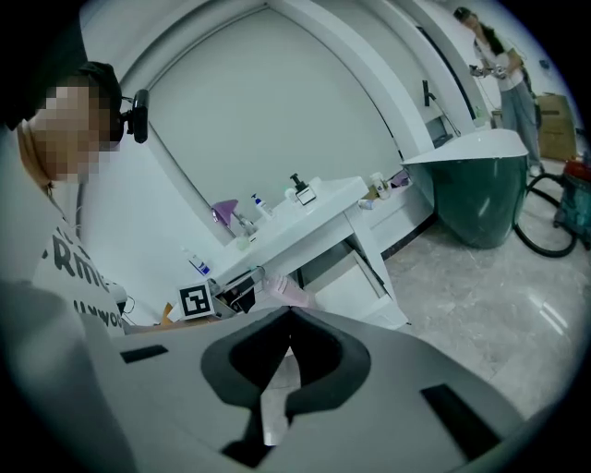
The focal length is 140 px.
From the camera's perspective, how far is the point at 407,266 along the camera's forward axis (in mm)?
823

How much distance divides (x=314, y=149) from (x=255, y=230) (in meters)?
0.688

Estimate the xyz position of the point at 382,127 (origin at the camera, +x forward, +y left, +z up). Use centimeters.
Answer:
(80.0, -69.2, 86.6)

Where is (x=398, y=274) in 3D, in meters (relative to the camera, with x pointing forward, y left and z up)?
(0.832, -0.739, -0.248)

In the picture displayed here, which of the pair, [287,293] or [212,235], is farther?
[212,235]

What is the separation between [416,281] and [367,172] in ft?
2.778

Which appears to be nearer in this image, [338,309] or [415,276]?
[338,309]

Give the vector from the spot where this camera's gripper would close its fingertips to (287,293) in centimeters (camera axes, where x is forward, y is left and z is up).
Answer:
(21.7, 0.7, -7.7)

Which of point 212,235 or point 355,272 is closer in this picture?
point 355,272

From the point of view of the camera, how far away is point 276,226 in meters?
0.638

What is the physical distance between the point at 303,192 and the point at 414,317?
34.96 inches

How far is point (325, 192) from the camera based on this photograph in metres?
0.529

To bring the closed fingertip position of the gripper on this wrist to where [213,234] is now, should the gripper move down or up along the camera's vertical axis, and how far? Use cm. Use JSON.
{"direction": "up", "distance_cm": 9.0}

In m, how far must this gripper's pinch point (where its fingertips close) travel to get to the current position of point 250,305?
0.266

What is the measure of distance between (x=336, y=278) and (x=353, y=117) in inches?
43.43

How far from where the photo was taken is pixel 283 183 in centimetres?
94.8

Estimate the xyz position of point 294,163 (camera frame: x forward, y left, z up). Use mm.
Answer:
(899, -5, 532)

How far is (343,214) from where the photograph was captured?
0.396 m

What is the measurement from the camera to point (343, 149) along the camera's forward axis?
0.870 m

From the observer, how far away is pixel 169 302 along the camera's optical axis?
3.711 ft

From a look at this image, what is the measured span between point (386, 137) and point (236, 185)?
121.4 cm

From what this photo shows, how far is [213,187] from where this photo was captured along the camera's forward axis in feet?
3.034

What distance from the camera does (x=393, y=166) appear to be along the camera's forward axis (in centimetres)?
91.6

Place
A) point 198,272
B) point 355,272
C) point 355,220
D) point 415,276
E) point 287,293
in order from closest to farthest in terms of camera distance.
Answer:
point 287,293 < point 355,220 < point 355,272 < point 415,276 < point 198,272

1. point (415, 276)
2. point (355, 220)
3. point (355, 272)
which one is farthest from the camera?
point (415, 276)

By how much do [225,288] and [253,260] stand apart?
0.457 ft

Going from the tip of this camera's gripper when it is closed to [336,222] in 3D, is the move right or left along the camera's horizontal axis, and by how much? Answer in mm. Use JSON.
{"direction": "right", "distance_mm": 136}
